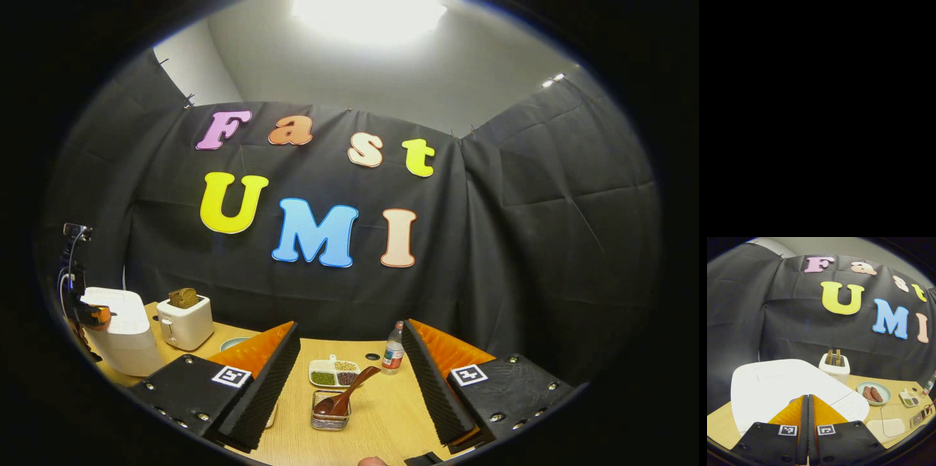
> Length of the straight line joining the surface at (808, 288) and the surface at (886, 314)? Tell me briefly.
My estimate is 674 mm.
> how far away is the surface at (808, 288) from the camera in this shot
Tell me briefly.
Roughly 690 mm from the viewpoint.
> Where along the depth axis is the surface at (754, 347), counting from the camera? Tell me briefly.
Its depth is about 776 mm.
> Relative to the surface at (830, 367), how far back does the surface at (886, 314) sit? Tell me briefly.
Looks like 226 mm.
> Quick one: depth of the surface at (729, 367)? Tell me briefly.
550 mm.
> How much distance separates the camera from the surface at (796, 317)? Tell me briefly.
The surface at (796, 317) sits about 755 mm away.
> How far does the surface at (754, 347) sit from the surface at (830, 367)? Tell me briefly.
The distance is about 758 mm.
